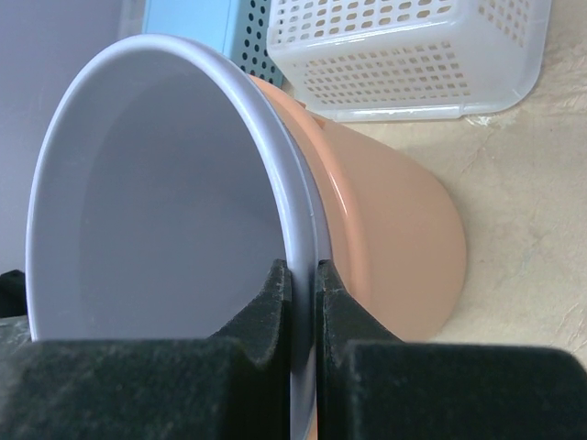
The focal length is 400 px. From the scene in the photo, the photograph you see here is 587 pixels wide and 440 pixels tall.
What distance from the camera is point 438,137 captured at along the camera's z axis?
0.383 meters

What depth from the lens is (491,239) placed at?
1.146ft

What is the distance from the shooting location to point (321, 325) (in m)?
0.085

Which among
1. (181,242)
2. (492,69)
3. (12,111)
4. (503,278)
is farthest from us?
(12,111)

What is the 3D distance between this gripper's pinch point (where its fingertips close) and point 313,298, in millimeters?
46

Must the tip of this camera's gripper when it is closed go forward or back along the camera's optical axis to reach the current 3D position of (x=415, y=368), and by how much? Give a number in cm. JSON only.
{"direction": "back", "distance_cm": 11.7}

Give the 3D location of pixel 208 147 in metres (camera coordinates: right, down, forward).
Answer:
(-0.052, -0.045, 0.247)

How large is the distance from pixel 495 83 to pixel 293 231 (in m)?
0.289

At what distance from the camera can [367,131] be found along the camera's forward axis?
43.0cm

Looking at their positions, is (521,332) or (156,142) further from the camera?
(521,332)

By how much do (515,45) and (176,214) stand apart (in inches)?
11.64

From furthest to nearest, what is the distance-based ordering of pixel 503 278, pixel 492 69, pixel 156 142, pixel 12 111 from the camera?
pixel 12 111 > pixel 503 278 > pixel 492 69 > pixel 156 142

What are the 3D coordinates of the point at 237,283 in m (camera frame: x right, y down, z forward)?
(-0.040, 0.045, 0.282)

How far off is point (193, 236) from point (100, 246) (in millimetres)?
57

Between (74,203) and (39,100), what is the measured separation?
0.551 metres

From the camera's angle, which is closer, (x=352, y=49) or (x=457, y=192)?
(x=352, y=49)

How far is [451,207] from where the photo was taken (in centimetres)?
35.8

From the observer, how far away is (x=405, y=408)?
0.100 feet

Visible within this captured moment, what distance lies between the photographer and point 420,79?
1.145 feet

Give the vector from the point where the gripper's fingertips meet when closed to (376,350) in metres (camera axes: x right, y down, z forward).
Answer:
(0.003, -0.007, -0.116)

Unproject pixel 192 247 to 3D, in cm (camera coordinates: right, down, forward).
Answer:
(-6.8, 1.9, 27.2)

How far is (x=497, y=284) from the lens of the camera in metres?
0.344

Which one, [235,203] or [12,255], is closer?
[235,203]

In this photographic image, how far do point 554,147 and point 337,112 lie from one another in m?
0.221

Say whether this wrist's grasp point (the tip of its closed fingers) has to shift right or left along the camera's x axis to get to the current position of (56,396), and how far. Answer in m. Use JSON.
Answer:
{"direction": "left", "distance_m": 0.023}

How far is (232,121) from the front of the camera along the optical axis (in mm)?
225
